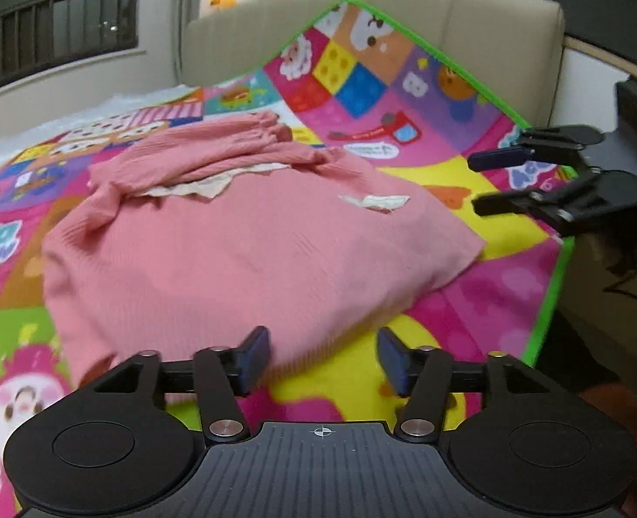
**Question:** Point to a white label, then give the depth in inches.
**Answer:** (374, 202), 10.5 inches

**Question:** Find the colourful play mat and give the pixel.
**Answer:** (364, 84)

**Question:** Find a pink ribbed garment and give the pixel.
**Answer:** (242, 246)

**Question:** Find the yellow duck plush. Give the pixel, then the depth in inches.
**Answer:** I'd need a view that shows the yellow duck plush, and this one doesn't.

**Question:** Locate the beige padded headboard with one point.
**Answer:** (472, 15)

